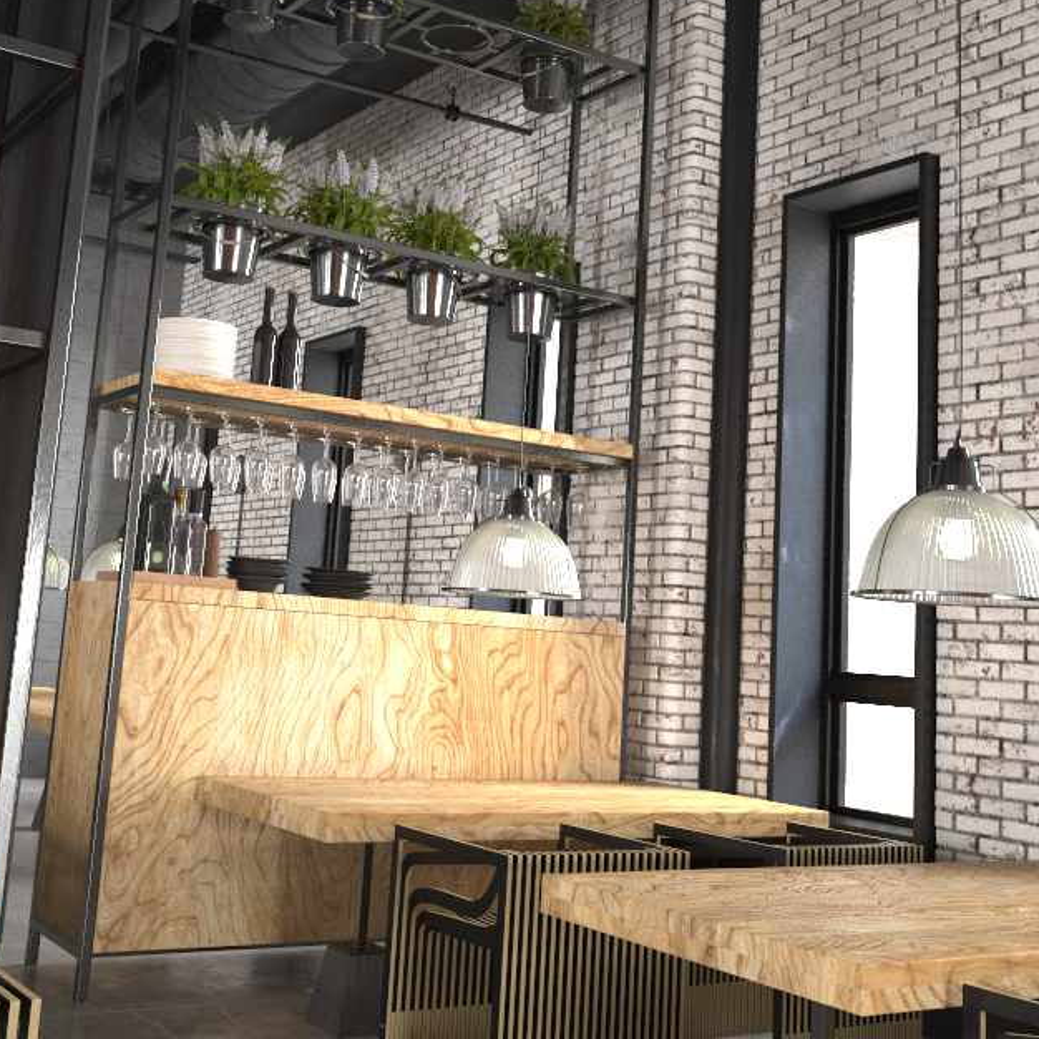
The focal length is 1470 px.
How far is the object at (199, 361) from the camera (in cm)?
584.8
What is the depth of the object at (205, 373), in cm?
583.8
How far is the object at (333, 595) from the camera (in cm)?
604.2
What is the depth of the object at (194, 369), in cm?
584.0
